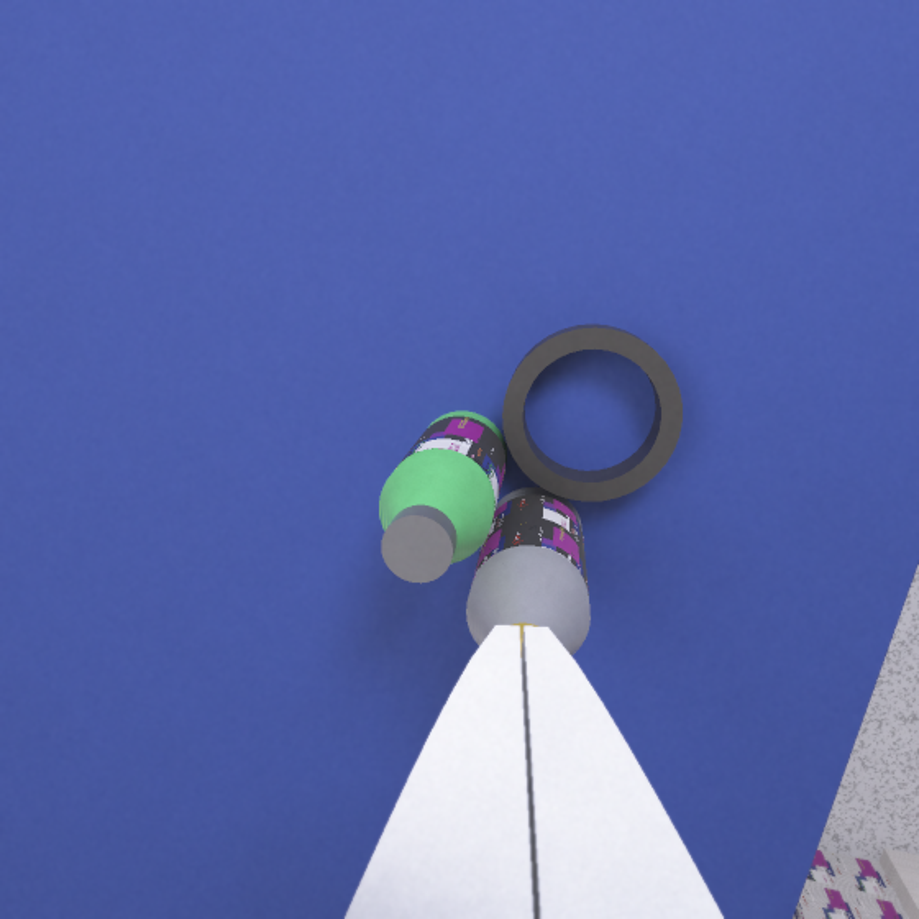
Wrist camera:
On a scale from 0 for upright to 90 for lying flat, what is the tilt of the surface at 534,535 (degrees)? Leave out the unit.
0
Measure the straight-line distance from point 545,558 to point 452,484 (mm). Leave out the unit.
58
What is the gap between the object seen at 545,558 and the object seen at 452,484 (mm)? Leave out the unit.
9
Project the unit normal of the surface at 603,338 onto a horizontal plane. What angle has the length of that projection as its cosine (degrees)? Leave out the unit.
89
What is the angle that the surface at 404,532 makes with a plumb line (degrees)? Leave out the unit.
90
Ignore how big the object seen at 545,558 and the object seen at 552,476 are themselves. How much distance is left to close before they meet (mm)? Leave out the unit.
5
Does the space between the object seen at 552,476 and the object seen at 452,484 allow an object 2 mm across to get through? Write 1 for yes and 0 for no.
1
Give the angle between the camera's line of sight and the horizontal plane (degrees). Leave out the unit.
73
